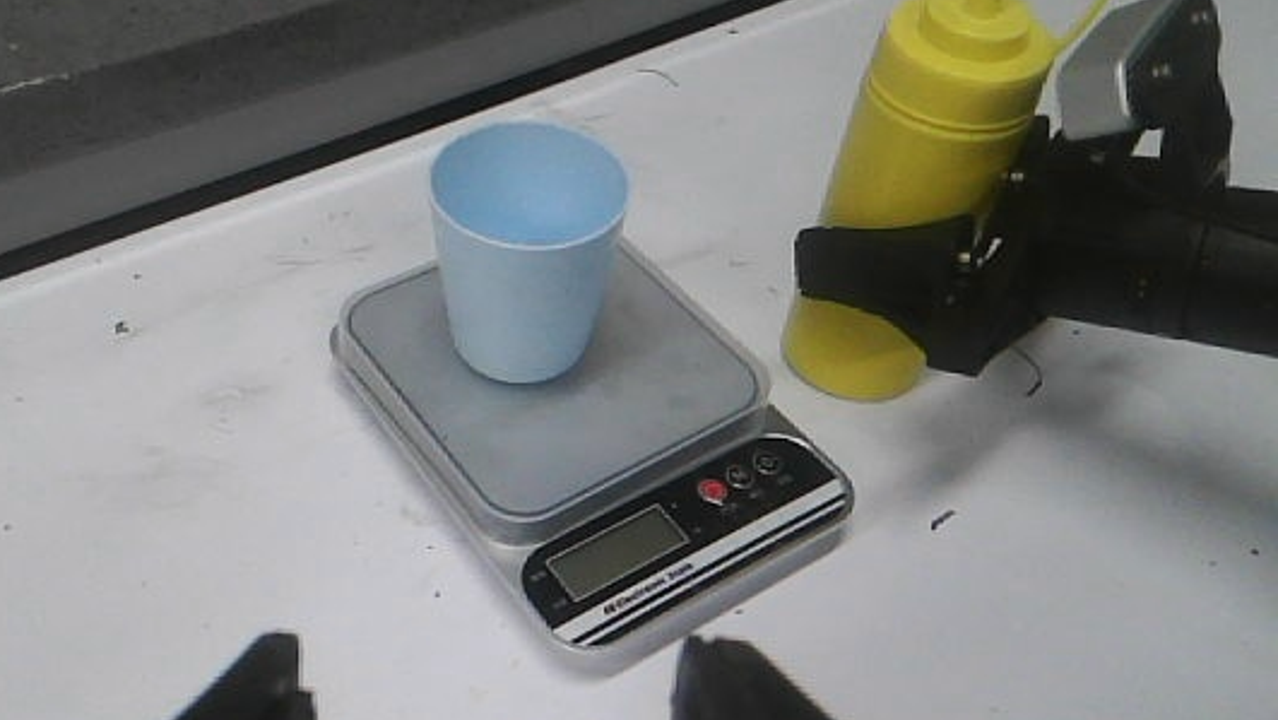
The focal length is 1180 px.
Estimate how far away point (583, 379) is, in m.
0.483
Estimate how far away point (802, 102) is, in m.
0.689
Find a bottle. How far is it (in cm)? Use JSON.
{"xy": [966, 54], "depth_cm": 40.7}
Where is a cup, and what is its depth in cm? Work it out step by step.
Location: (525, 193)
Edge pixels: (529, 121), (529, 381)
Size in the image = 381 - 121 = 260 px
Actual size ≈ 10.0 cm
Depth = focal length * actual size / size in the image = 1180 * 10.0 / 260 = 45.4 cm
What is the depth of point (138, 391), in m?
0.522
